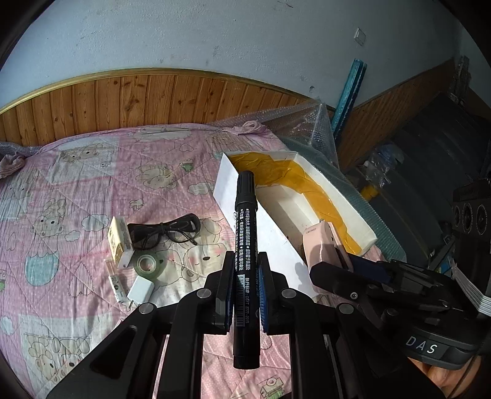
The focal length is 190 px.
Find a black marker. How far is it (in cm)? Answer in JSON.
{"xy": [245, 221], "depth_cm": 12.0}
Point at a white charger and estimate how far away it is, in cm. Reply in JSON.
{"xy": [140, 290], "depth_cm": 23.6}
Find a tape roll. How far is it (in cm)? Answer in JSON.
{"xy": [149, 265], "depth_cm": 28.5}
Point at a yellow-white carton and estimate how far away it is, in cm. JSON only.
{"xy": [120, 242], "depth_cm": 24.2}
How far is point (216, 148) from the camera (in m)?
0.60
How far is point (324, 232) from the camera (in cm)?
14.1
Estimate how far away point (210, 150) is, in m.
0.58
